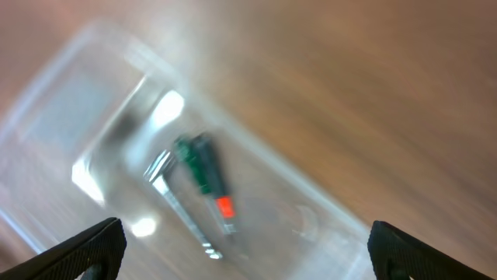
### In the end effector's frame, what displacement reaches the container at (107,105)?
18.2 centimetres to the left, 2.4 centimetres down and 24.2 centimetres forward

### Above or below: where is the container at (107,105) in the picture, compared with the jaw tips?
above

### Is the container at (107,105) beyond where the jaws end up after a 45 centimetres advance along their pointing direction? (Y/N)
N

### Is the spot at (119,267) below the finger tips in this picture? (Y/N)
Y

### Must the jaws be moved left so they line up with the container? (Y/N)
Y

